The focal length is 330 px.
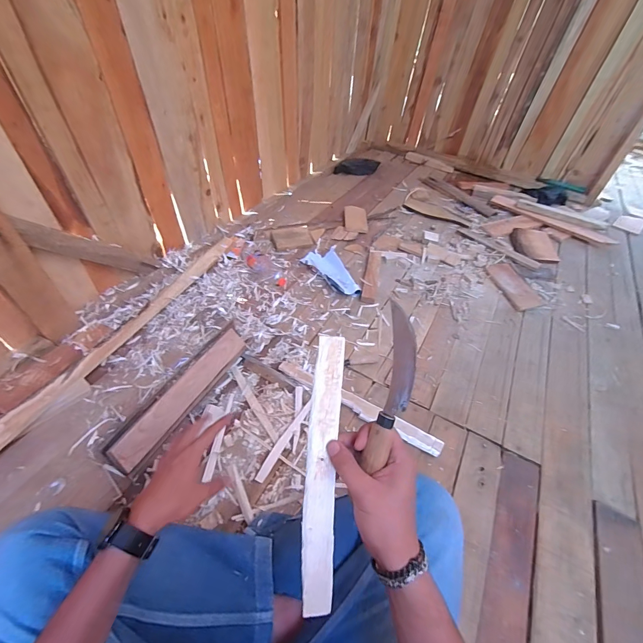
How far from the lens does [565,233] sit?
5.052 ft

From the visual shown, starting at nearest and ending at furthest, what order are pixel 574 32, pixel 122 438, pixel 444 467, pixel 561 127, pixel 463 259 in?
1. pixel 122 438
2. pixel 444 467
3. pixel 463 259
4. pixel 574 32
5. pixel 561 127

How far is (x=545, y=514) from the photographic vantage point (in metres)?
0.72

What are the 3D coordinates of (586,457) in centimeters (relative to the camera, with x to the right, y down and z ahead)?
(65.8, 33.7, 82.6)

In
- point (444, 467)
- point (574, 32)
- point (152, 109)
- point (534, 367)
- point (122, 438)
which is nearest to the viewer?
point (122, 438)

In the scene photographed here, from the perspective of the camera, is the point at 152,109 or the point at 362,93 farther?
the point at 362,93

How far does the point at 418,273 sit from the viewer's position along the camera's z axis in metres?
1.27

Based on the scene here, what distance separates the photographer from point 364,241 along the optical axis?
1366mm

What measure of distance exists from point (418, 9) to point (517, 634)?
2510mm

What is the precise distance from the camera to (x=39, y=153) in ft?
2.37

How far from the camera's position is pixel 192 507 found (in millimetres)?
413

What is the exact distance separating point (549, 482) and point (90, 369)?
112.2 cm

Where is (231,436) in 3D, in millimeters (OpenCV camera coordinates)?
(-206, 264, 766)

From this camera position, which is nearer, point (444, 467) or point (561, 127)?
point (444, 467)

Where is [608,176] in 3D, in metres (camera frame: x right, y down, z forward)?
(1.452, -0.737, 1.686)

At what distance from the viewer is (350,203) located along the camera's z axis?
1.57 meters

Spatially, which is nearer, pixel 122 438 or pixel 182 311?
pixel 122 438

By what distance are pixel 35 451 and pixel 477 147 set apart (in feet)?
7.72

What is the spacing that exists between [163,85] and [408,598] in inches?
46.33

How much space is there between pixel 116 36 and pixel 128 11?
62 millimetres

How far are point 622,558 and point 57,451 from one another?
1.18 metres

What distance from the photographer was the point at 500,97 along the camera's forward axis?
1.78m

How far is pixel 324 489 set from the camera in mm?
327
